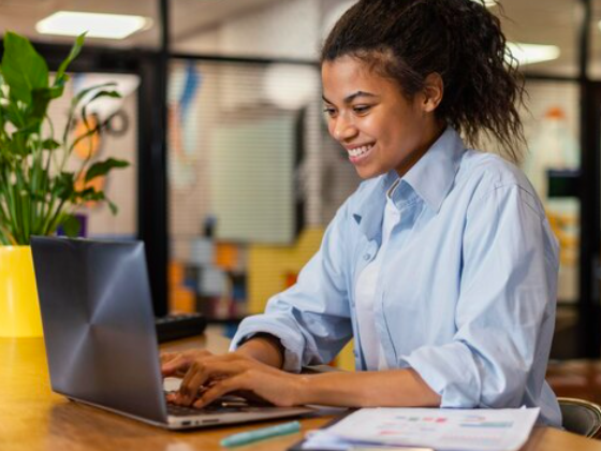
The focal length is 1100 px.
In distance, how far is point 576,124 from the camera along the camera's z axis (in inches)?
249

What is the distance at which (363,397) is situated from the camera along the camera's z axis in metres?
1.46

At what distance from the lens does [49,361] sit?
160cm

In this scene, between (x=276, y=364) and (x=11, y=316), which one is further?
(x=11, y=316)

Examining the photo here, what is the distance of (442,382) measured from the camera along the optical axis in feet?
4.74

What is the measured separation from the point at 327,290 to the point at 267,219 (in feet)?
12.1

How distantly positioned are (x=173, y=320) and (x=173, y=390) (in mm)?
815

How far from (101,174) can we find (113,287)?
140cm

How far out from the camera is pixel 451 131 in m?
1.84

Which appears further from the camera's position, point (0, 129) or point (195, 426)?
point (0, 129)

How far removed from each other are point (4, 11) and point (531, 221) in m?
4.01

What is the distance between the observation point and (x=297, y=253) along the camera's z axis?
570 centimetres

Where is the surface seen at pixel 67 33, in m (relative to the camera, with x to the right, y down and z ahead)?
(-1.09, -0.90, 5.21)

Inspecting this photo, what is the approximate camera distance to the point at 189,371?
148cm

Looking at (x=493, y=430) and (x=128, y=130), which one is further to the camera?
(x=128, y=130)

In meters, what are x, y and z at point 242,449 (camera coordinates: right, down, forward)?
(-0.07, 0.26, 1.26)

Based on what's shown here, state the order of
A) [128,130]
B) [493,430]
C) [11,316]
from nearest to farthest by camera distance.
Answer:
[493,430] → [11,316] → [128,130]

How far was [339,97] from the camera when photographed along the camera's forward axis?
1.78 metres

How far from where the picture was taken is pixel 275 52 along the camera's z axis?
18.4 ft

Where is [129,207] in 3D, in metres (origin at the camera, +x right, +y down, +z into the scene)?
(-0.84, -0.09, 5.44)

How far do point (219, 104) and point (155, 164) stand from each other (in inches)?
17.4

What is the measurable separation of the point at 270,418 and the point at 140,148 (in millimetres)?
4144

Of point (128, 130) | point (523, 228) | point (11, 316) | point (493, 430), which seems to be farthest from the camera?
point (128, 130)
